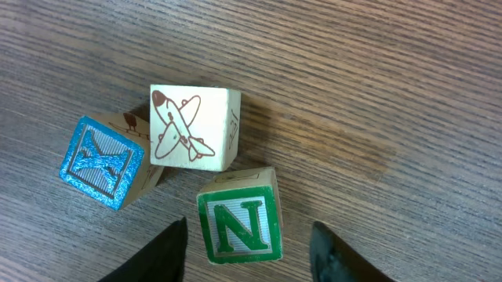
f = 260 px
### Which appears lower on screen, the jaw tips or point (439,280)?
point (439,280)

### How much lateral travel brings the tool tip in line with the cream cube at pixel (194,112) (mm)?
left: 19

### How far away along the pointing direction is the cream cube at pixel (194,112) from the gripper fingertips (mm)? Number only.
15

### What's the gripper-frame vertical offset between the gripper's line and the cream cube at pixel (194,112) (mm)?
up: 42

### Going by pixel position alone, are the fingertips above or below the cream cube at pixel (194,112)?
below

